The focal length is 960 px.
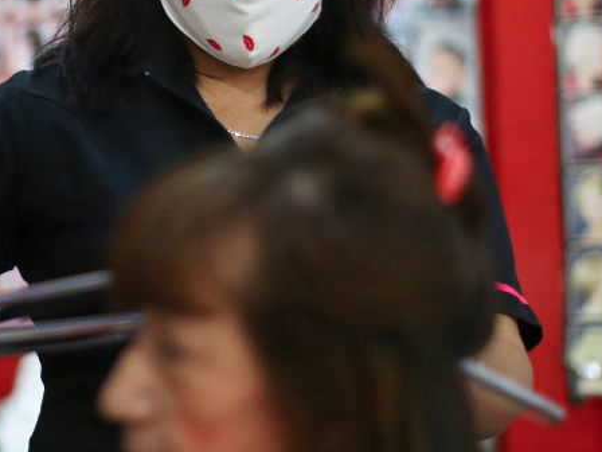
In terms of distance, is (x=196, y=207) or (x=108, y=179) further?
(x=108, y=179)

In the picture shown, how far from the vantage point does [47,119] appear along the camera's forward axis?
3.24 ft

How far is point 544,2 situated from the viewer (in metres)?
2.52

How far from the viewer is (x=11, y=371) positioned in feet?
8.82

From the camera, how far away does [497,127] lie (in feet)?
8.34

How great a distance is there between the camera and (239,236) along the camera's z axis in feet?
1.91

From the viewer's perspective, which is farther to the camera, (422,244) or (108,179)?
(108,179)

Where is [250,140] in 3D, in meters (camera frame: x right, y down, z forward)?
(-0.06, -0.09, 1.06)

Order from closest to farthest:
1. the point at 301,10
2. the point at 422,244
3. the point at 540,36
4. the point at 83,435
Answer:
the point at 422,244
the point at 83,435
the point at 301,10
the point at 540,36

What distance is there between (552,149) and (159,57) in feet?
5.38

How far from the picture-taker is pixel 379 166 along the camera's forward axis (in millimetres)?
582

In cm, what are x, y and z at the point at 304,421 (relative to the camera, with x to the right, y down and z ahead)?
(0, 11, 57)

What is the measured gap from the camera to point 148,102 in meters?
1.03

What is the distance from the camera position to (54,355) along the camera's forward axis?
0.93m

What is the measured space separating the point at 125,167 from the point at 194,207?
0.41 m

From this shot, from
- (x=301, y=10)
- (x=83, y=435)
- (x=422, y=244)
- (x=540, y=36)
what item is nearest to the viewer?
(x=422, y=244)

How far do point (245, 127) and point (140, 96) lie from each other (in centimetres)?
12

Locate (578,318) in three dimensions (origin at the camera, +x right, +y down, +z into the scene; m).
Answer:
(0.67, 0.22, 2.50)

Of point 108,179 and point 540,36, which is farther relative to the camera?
point 540,36

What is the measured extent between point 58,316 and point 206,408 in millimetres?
421

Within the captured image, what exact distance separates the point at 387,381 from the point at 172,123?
1.76 feet

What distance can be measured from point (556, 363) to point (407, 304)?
2.06m

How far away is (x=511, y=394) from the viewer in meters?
0.65
